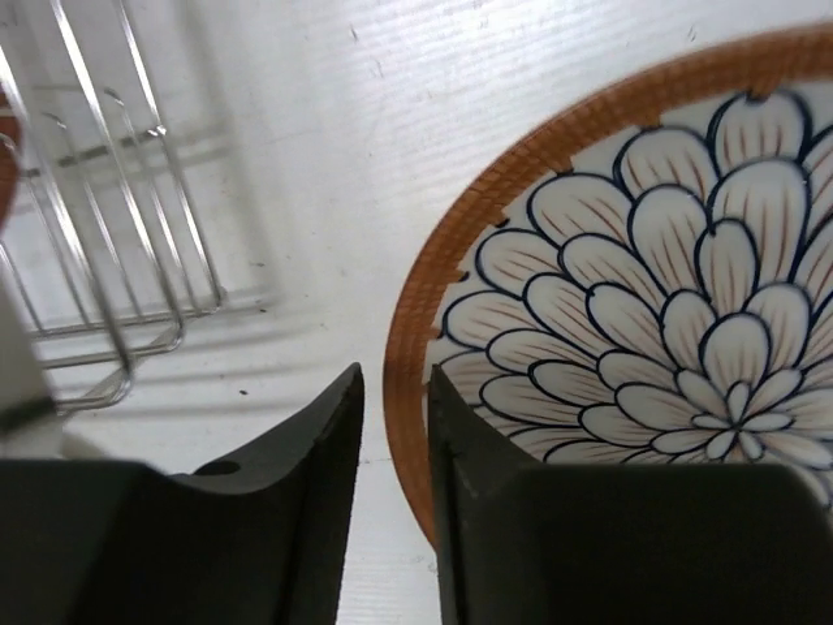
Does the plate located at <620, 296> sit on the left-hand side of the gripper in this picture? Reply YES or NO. NO.
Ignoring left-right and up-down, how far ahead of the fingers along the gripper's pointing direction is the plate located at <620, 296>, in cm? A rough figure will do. 2 cm.
